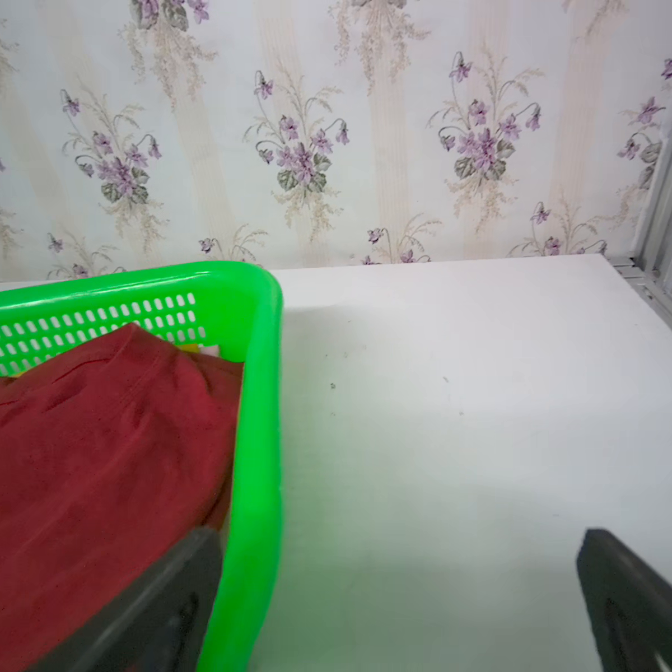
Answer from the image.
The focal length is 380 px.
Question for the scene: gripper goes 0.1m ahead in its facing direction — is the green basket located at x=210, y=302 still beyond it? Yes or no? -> yes
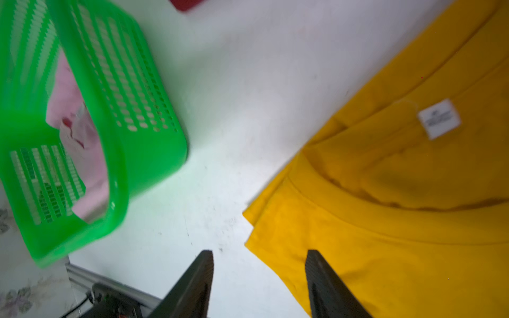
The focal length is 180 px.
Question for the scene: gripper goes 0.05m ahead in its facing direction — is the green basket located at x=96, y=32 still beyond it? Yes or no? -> yes
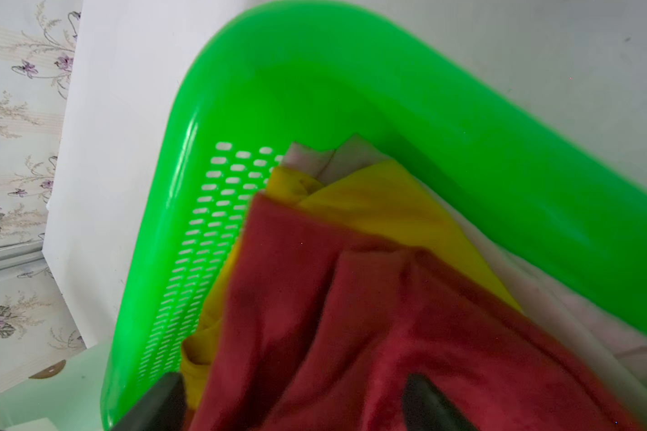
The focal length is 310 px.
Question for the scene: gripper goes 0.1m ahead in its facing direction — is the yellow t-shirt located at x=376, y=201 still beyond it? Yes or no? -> no
